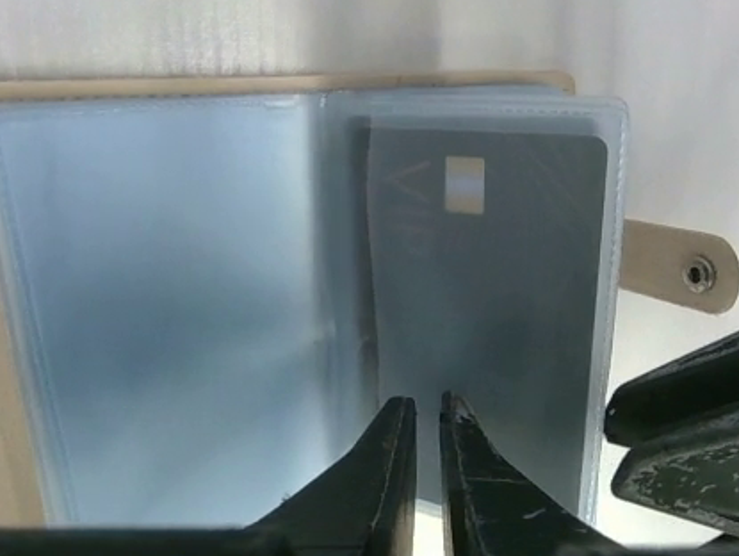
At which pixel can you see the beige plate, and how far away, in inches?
I can't tell, because I don't see any beige plate.
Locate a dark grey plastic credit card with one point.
(488, 296)
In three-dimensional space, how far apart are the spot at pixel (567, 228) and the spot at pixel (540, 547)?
That's roughly 2.8 inches.
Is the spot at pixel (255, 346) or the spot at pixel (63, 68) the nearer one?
That's the spot at pixel (63, 68).
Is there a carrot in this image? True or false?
false
